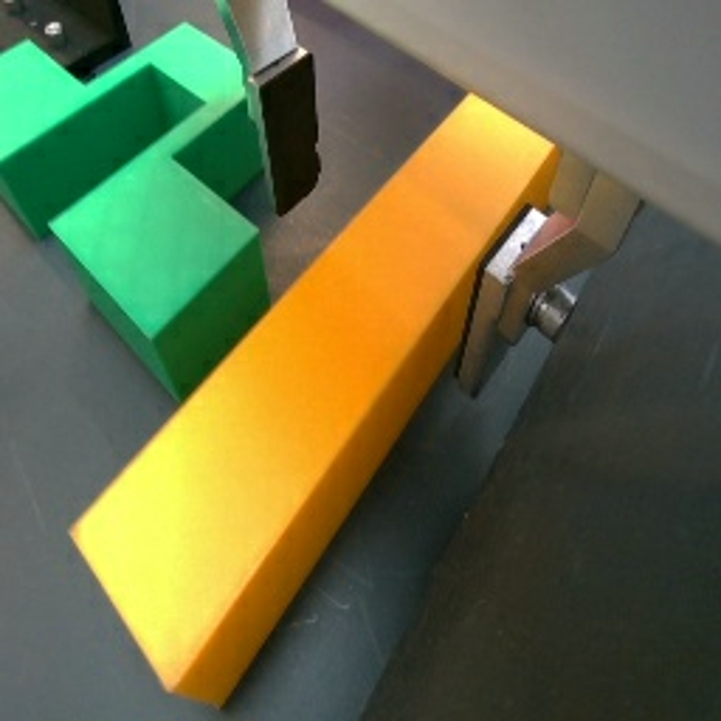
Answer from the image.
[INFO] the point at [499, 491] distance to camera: 4.9 inches
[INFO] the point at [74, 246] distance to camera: 5.8 inches
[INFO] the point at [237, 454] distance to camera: 4.2 inches
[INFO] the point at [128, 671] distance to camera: 4.7 inches
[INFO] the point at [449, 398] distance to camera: 6.1 inches
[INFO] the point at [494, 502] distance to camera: 4.8 inches
